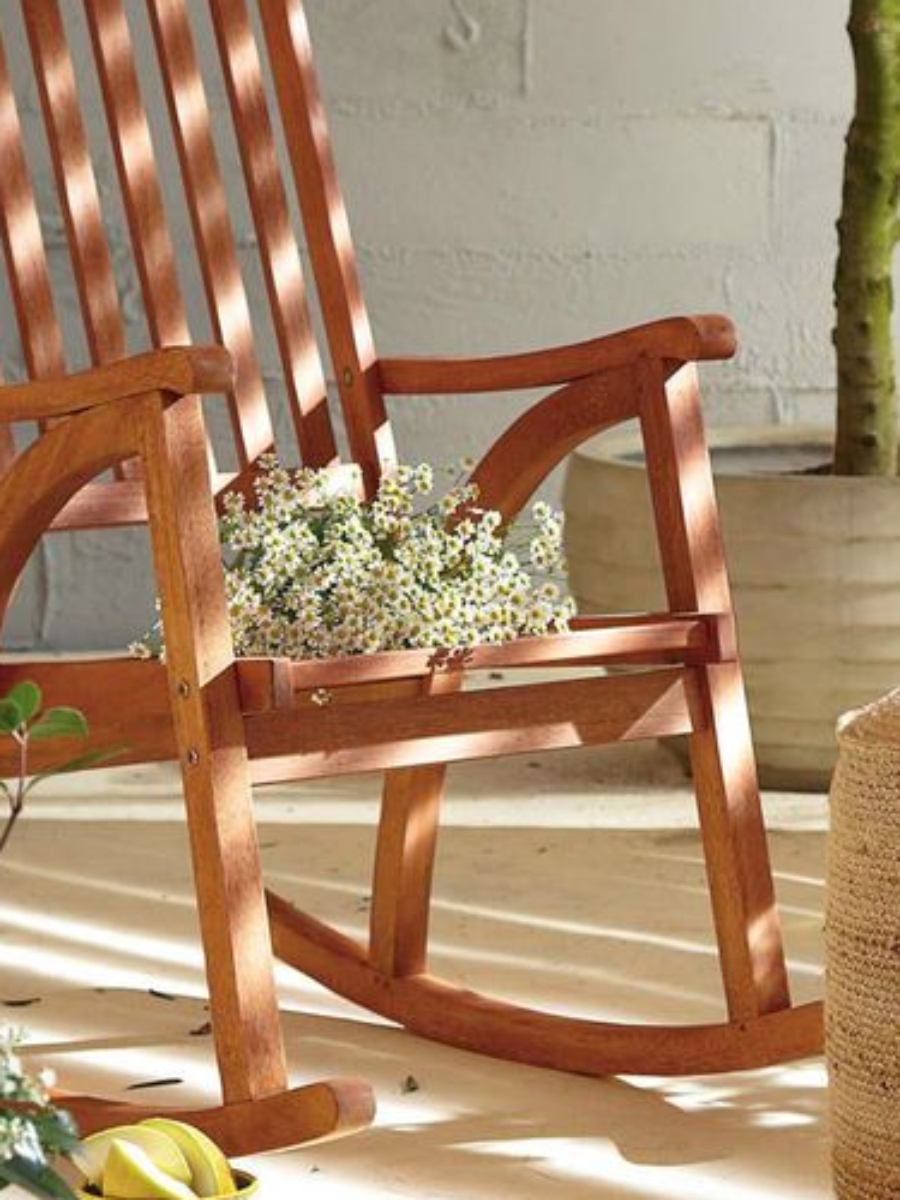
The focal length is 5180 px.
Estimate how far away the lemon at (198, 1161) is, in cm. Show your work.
Opposite edges: (164, 1118), (227, 1196)
Actual size: about 7.1 cm
Size in the image = sqrt((227 - 164)^2 + (1196 - 1118)^2) = 100 px
Depth = focal length * actual size / size in the image = 5180 * 7.1 / 100 = 367.8 cm
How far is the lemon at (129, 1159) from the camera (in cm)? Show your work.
Opposite edges: (75, 1159), (188, 1164)
Actual size: about 8.0 cm
Size in the image = sqrt((188 - 75)^2 + (1164 - 1159)^2) = 113 px
Depth = focal length * actual size / size in the image = 5180 * 8.0 / 113 = 366.7 cm
